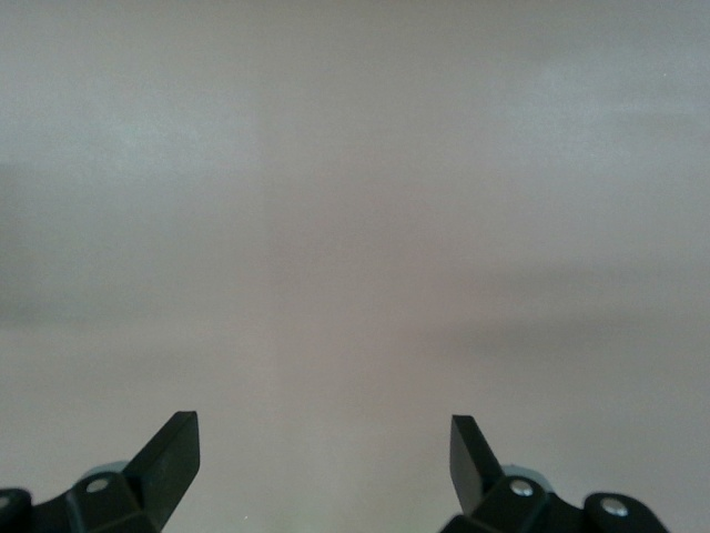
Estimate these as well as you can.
[INFO] the spot at pixel (577,469) observed depth (millimeters): 624
[INFO] the spot at pixel (313,389) depth estimate (millimeters): 601
[INFO] camera depth of the spot at pixel (168,225) (millimeters): 562
[INFO] est. distance the spot at pixel (279,146) to the spot at pixel (577,469) (millimeters): 622
[INFO] sensor-to-spot at pixel (279,146) distance (millimeters): 545
[INFO] the spot at pixel (343,70) camera range (millimeters): 530
[INFO] camera-to-spot at pixel (214,318) distance (millimeters): 583
[INFO] the spot at pixel (313,389)–the spot at pixel (195,91) distance (millimeters): 420
